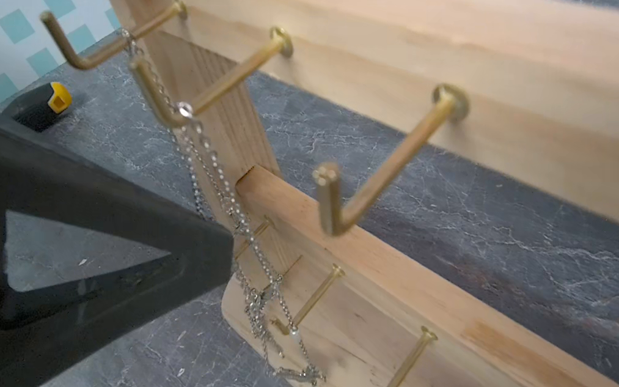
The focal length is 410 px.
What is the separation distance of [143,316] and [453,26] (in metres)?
0.097

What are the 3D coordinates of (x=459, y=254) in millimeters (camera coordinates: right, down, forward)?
(89, 34, 245)

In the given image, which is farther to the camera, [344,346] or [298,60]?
[344,346]

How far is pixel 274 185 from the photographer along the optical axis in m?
0.180

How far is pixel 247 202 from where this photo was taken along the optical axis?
0.597 feet

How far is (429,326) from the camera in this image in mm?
136

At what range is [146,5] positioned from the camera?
0.125m

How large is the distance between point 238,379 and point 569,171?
205 mm

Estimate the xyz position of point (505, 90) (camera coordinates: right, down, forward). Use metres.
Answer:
(0.029, -0.014, 0.064)

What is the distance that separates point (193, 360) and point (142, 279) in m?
0.142

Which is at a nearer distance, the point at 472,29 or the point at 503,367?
the point at 472,29

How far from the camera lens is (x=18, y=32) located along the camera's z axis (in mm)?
523

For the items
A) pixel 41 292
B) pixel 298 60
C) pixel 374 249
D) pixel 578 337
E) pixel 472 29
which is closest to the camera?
pixel 472 29

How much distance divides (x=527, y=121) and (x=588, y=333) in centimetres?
19.1

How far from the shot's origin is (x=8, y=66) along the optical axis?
530 mm

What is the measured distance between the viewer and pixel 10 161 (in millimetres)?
82

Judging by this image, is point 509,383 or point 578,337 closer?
point 509,383

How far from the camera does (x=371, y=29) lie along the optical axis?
74 millimetres

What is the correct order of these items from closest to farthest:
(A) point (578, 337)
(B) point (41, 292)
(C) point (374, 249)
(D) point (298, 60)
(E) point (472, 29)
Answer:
(E) point (472, 29) → (D) point (298, 60) → (B) point (41, 292) → (C) point (374, 249) → (A) point (578, 337)

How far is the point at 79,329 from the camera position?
0.099m

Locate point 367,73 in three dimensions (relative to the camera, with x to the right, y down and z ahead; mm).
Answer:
(11, -21, 81)

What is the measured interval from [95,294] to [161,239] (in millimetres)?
24
